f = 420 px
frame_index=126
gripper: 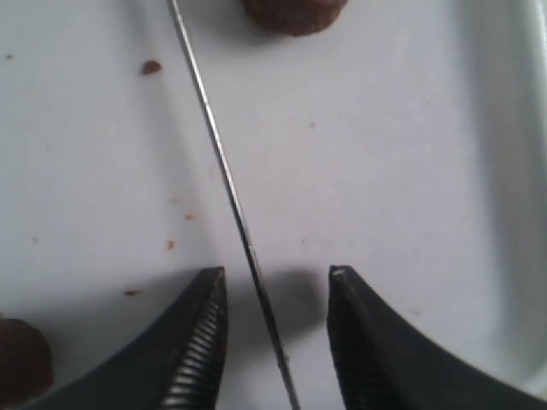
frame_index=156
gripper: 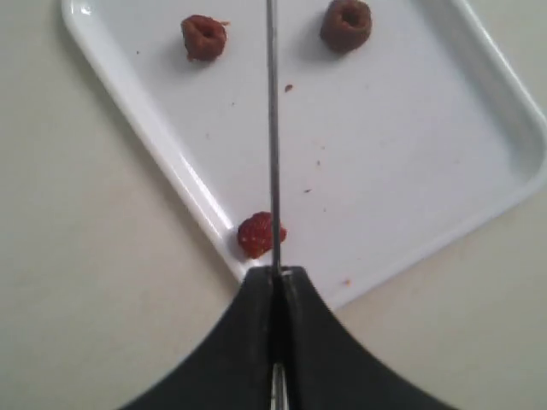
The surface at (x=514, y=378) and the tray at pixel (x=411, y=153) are 15 centimetres apart.
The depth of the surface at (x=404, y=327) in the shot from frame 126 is 8 centimetres.
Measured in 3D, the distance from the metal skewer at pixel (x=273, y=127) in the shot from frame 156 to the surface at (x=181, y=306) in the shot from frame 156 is 13 centimetres.
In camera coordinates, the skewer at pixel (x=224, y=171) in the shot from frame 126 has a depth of 12 centimetres.
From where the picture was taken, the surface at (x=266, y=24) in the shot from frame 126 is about 11 centimetres away.
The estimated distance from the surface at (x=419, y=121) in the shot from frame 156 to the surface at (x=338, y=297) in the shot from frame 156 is 11 centimetres.
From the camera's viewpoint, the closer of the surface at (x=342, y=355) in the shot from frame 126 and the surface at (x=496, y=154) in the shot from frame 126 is the surface at (x=342, y=355) in the shot from frame 126.
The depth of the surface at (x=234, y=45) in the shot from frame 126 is 11 centimetres.
